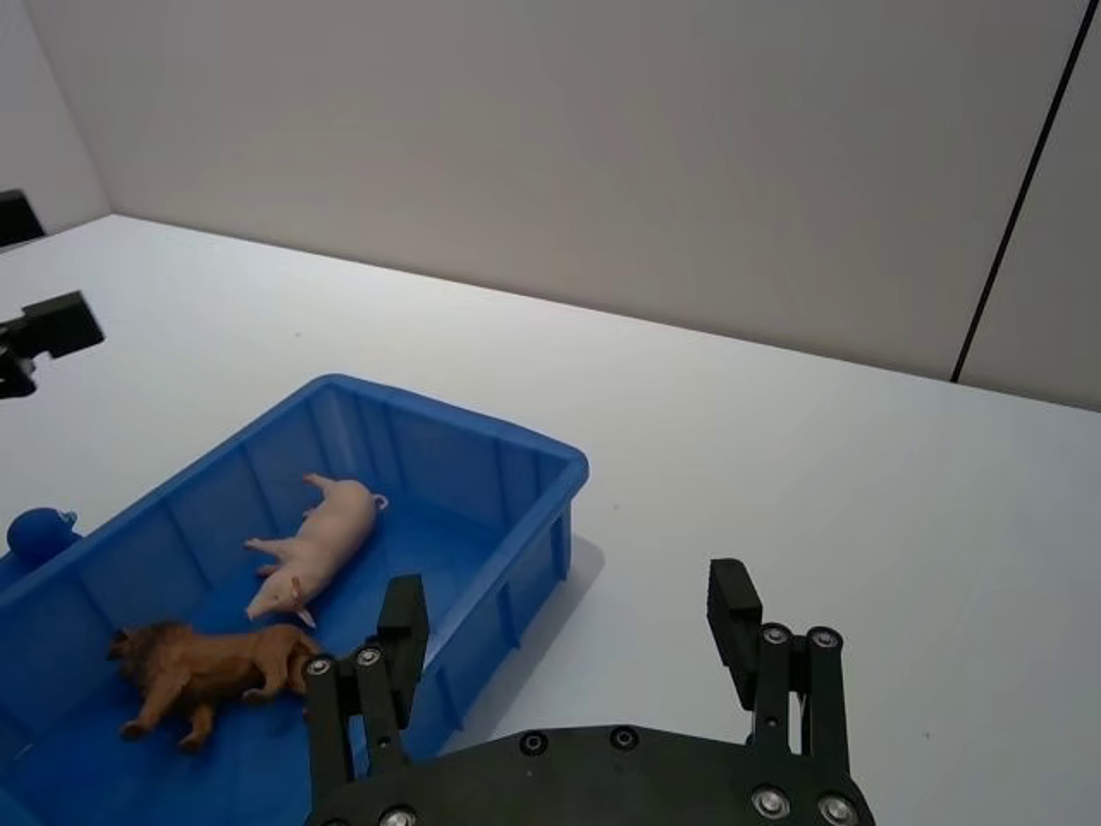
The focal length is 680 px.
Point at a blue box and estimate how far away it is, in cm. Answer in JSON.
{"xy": [479, 489], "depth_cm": 37.9}
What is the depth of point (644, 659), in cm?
32.1
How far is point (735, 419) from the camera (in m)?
0.47
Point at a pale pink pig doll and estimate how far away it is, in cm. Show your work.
Position in the image: (338, 525)
Endpoints: (262, 616), (341, 480)
Apparent size = sqrt((341 - 262)^2 + (616 - 480)^2) = 157 px
Actual size: about 8.4 cm
Depth = focal length * actual size / apparent size = 680 * 8.4 / 157 = 36.4 cm
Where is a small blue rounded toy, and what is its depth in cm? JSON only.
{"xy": [40, 532], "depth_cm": 35.1}
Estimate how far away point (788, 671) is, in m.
0.14
